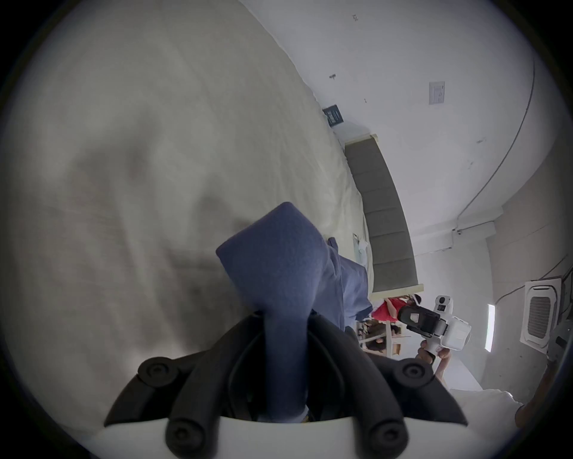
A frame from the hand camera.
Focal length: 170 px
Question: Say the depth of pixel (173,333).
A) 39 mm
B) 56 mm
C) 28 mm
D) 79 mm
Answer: D

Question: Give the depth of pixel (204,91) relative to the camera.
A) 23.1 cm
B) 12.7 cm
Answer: B

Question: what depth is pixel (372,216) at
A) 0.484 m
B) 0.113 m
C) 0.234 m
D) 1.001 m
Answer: D

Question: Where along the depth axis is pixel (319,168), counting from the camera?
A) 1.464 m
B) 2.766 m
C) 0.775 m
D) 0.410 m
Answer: D

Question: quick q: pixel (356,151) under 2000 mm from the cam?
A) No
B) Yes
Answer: B

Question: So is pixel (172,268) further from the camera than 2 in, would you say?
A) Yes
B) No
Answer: A

